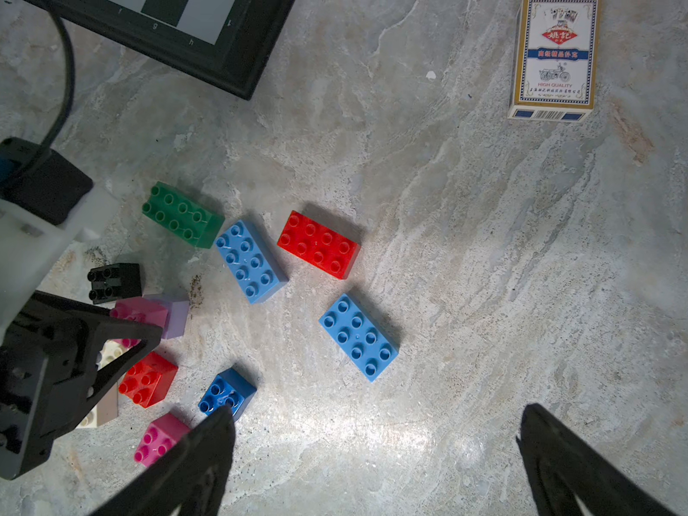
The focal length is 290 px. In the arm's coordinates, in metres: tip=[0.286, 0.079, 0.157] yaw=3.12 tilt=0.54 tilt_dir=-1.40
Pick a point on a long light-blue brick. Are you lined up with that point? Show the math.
Long light-blue brick: pixel (358, 336)
Where the gripper would land: (394, 331)
Gap right in the image ~ -0.028 m
Gap up in the image ~ -0.002 m
Image right, in the arm's axes = (cos(yaw), sin(yaw)) = (cos(3.12), sin(3.12)) = (-1.000, 0.022)
Image up, in the arm's axes = (-sin(yaw), cos(yaw)) = (-0.022, -1.000)
Move = gap right * image right + gap up * image up = -0.028 * (-1.000, 0.022) + (-0.002) * (-0.022, -1.000) = (0.028, 0.001) m
Goal = tip + move = (0.286, 0.079) + (0.028, 0.001) = (0.314, 0.080) m
Length of the move = sqrt(0.028**2 + 0.001**2) = 0.028 m
Lined up (within 0.02 m)? 0.028 >= 0.02, so no
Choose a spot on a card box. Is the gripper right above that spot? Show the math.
Card box: pixel (552, 62)
Where the gripper would land: (394, 331)
Gap right in the image ~ 0.122 m
Gap up in the image ~ 0.200 m
Image right, in the arm's axes = (cos(yaw), sin(yaw)) = (cos(3.12), sin(3.12)) = (-1.000, 0.022)
Image up, in the arm's axes = (-sin(yaw), cos(yaw)) = (-0.022, -1.000)
Move = gap right * image right + gap up * image up = 0.122 * (-1.000, 0.022) + 0.200 * (-0.022, -1.000) = (-0.126, -0.197) m
Goal = tip + move = (0.286, 0.079) + (-0.126, -0.197) = (0.160, -0.118) m
Length of the move = sqrt((-0.126)**2 + (-0.197)**2) = 0.234 m
Lined up (within 0.02 m)? 0.234 >= 0.02, so no
